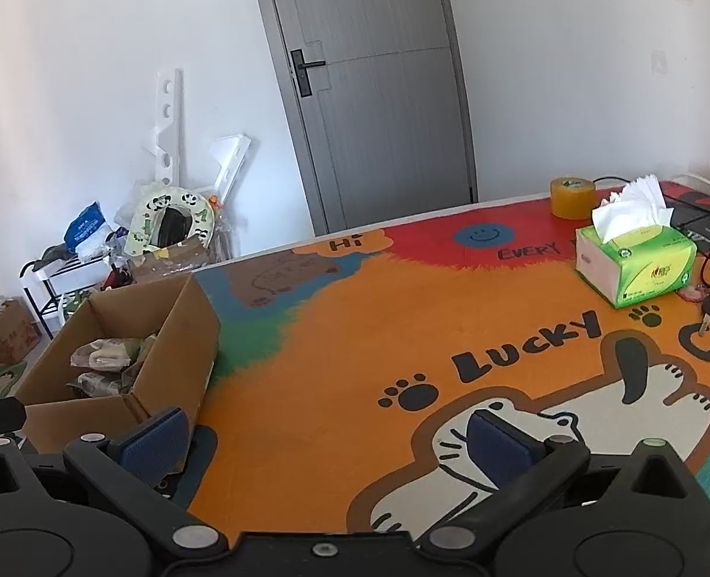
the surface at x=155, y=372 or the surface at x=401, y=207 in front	The surface at x=155, y=372
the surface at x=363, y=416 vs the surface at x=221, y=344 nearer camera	The surface at x=363, y=416
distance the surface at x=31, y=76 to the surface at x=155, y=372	87.0 inches
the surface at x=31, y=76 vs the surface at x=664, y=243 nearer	The surface at x=664, y=243
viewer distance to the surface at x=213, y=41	65.9 inches
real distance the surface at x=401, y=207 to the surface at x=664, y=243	71.8 inches
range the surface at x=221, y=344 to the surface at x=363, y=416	8.8 inches
